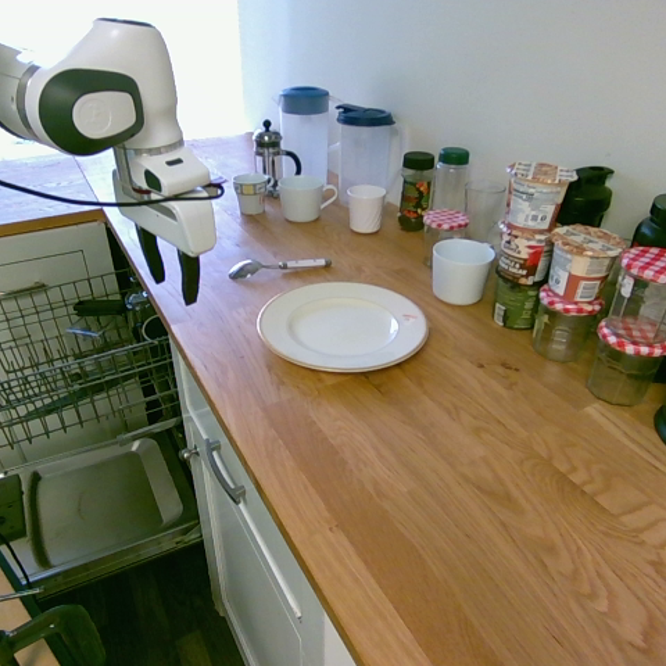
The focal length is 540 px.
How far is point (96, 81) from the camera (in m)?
0.545
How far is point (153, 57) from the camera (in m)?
0.591
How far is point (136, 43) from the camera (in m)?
0.575
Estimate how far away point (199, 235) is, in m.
0.660
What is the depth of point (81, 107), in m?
0.541
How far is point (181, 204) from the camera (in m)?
0.636
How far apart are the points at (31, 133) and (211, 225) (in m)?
0.214
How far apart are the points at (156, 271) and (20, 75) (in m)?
0.308
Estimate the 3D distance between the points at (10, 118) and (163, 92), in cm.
16.7
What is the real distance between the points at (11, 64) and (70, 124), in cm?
11.8
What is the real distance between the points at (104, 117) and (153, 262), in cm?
26.3
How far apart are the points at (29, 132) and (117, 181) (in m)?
0.168
